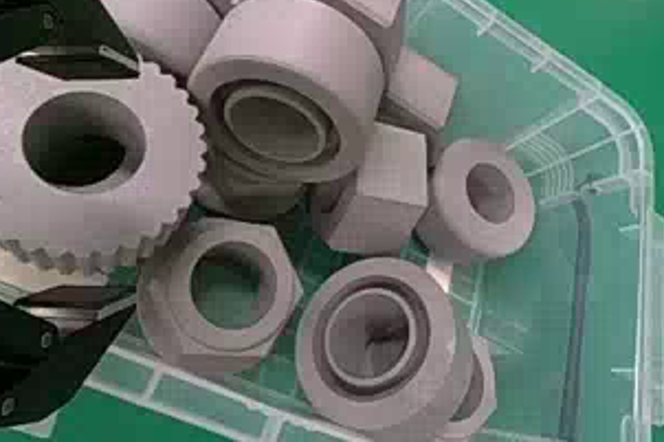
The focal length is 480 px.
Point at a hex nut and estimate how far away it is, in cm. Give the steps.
Pixel: (280, 282)
Opposite edges: (216, 218), (216, 370)
Size in the image = 370 - 218 = 152 px
Physical size ≈ 8.5 cm
Distance from the camera = focal length × physical size / size in the image = 480 × 8.5 / 152 = 26.8 cm
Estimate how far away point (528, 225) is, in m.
0.377
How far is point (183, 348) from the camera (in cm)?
24.8
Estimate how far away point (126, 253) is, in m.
0.210
